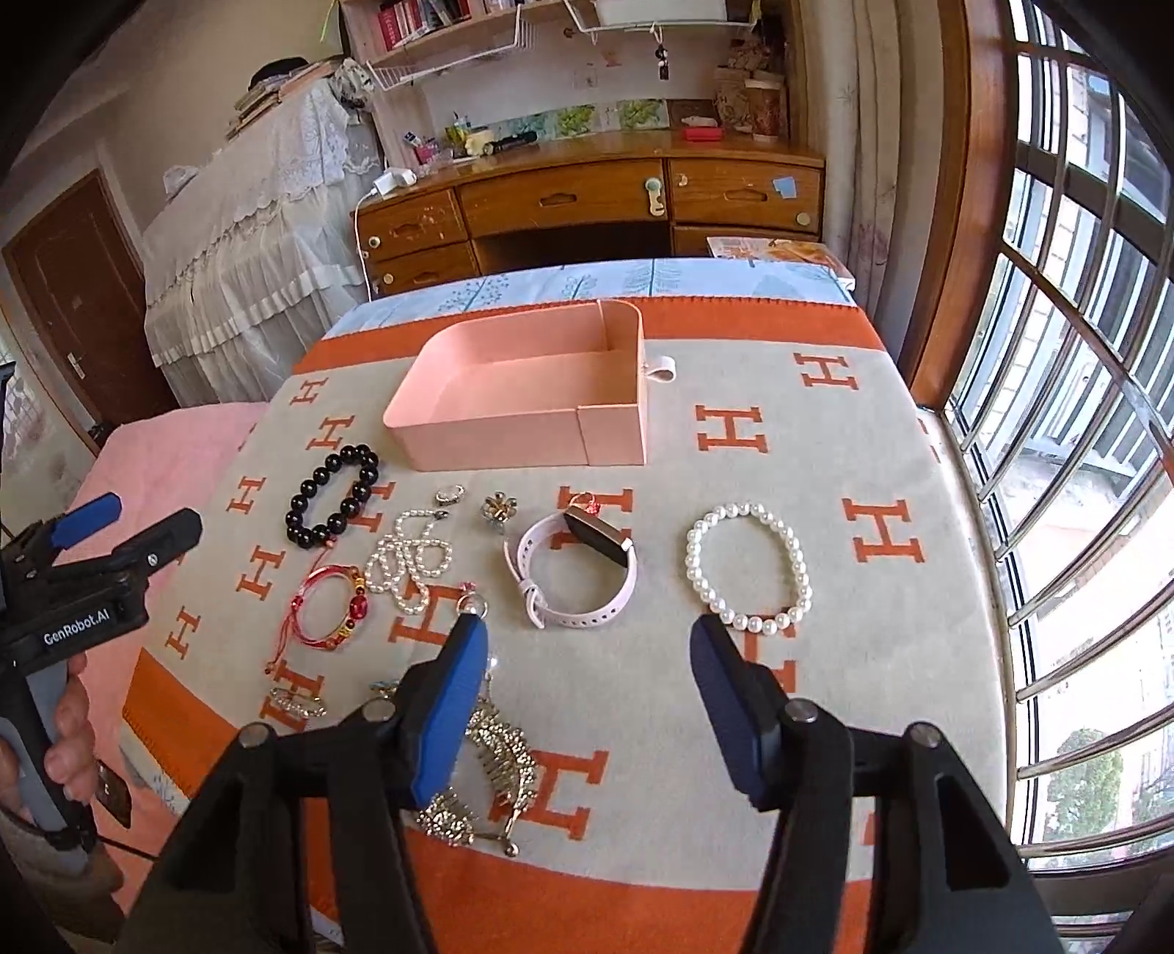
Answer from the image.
<question>The pink tray located at (544, 385) and the pink watch located at (593, 531): which one is nearer to the camera?</question>
<answer>the pink watch</answer>
<question>i wonder if the pink watch located at (593, 531) is wider than 5 in
Yes or no?</question>
<answer>no</answer>
